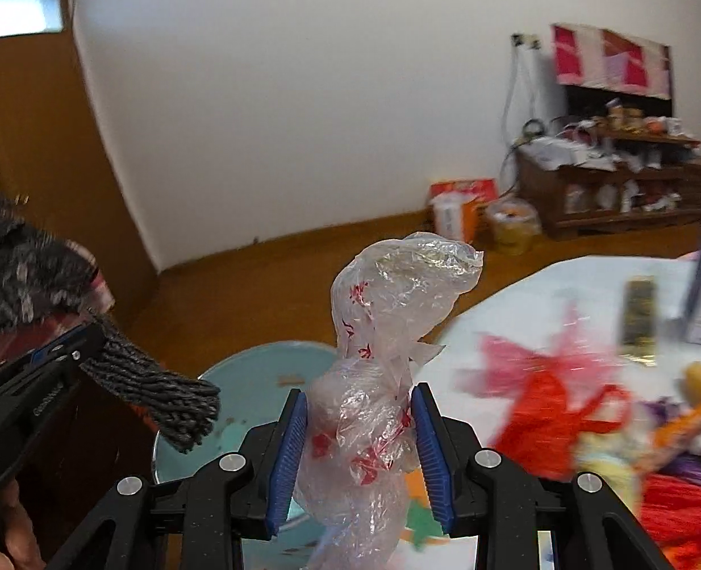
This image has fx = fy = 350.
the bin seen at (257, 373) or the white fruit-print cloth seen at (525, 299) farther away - The bin.
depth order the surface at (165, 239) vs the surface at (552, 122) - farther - The surface at (165, 239).
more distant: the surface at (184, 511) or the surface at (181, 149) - The surface at (181, 149).
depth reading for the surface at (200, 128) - 1.73 meters.
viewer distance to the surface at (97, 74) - 1.44 meters.
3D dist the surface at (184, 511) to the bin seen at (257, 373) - 0.34 meters.
